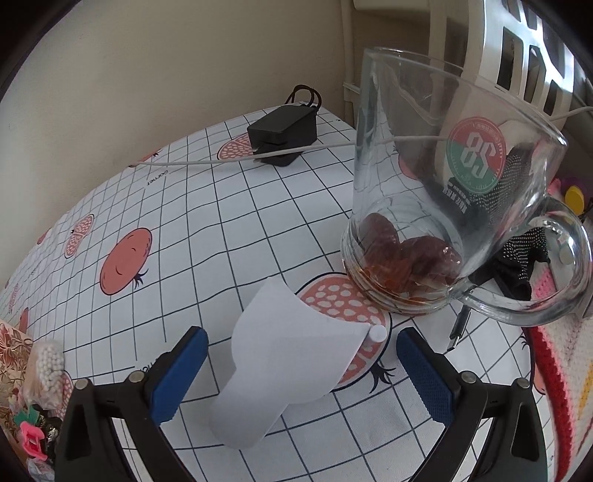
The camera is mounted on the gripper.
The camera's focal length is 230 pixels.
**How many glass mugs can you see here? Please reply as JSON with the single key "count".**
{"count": 1}

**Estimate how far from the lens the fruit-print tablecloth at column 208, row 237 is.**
6.4 inches

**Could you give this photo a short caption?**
Gripper over a white cutout beside a glass mug

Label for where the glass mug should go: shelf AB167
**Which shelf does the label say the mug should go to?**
The mug should go to shelf AB167.

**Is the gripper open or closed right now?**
It is open.

